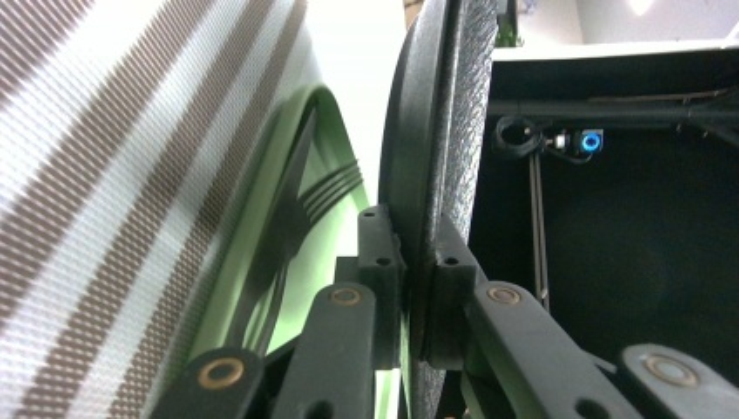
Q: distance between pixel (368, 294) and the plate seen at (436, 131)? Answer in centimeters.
My estimate is 3.6 cm.

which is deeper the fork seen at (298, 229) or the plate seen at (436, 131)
The fork is the farther one.

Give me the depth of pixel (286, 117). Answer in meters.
0.167 m or so.

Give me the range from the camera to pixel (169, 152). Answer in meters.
Close to 0.111 m.

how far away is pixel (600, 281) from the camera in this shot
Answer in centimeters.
137.3 cm from the camera.

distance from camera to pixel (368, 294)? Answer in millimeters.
About 71 mm.

